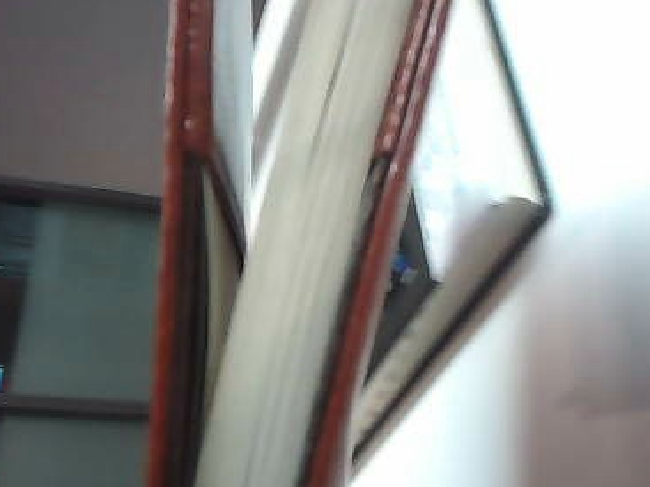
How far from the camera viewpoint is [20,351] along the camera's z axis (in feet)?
10.696

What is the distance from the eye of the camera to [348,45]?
3.09 inches

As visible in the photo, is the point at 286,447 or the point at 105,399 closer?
the point at 286,447

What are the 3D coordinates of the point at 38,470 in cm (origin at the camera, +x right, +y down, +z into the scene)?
(-109.0, 86.1, 300.6)

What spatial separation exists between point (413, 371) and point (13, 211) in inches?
139.91

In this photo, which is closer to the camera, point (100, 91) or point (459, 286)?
point (459, 286)

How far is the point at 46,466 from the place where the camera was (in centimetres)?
302.0

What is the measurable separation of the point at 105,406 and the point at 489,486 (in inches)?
120.68

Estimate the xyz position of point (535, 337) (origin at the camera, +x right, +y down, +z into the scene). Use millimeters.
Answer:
(77, 34, 296)

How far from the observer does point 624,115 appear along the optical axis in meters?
0.266

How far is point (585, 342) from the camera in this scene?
267mm

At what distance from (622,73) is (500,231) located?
2.70 inches

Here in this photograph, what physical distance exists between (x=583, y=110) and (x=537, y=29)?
0.184 ft

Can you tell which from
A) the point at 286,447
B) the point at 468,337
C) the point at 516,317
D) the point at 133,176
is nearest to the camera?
the point at 286,447

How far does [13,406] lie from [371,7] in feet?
10.929

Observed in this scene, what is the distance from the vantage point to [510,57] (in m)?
0.347

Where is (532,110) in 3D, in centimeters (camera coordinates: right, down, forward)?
(8.2, -5.2, 32.4)

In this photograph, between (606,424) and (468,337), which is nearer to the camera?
(606,424)

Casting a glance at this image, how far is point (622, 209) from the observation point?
0.259 metres

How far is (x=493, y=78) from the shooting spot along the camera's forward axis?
327 millimetres

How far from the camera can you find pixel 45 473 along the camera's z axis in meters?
3.002

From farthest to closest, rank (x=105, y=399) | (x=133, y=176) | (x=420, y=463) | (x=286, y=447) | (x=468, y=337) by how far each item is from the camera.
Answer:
(x=105, y=399), (x=133, y=176), (x=420, y=463), (x=468, y=337), (x=286, y=447)

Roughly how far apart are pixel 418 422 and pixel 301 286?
1.054 feet
